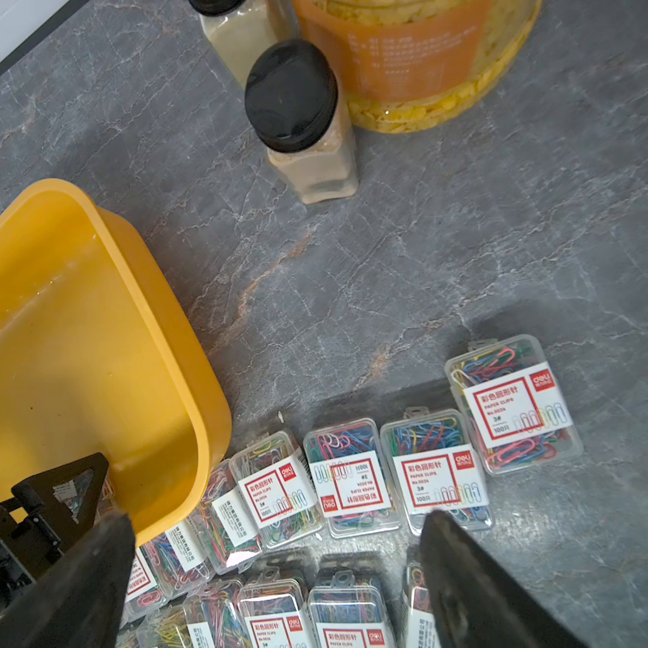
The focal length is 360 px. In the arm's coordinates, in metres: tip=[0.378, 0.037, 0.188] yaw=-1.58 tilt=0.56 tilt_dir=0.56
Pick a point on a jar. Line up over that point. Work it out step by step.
Jar: pixel (296, 111)
Where the gripper would land: (355, 397)
Error right in the picture ≈ -0.015 m
Error up in the picture ≈ 0.140 m
Picture right, in the arm's axes = (cos(yaw), sin(yaw)) = (cos(-1.58), sin(-1.58)) = (-0.009, -1.000)
Picture up, in the arm's axes = (-sin(yaw), cos(yaw)) = (1.000, -0.009)
Move = error right × picture right + error up × picture up = -0.015 × (-0.009, -1.000) + 0.140 × (1.000, -0.009) = (0.140, 0.014) m
Goal = tip + move = (0.378, 0.037) + (0.140, 0.014) = (0.518, 0.051) m
Distance to move = √(0.140² + 0.014²) = 0.141 m
Already lined up (within 0.02 m)? 0.141 ≥ 0.02, so no
